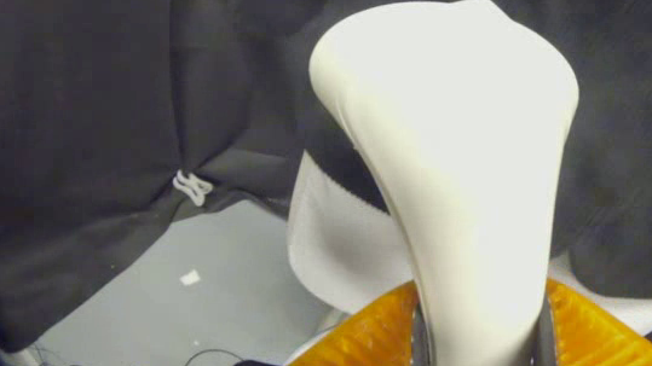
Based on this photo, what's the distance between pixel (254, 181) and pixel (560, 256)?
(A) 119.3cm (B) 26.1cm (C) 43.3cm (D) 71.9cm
A
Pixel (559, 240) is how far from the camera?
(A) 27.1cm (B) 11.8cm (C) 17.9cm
C
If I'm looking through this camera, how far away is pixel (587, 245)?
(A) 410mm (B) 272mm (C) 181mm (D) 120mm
C
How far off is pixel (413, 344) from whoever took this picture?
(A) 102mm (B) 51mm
A
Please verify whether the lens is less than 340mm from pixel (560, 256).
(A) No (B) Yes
B
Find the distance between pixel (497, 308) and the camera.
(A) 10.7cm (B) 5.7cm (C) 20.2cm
A
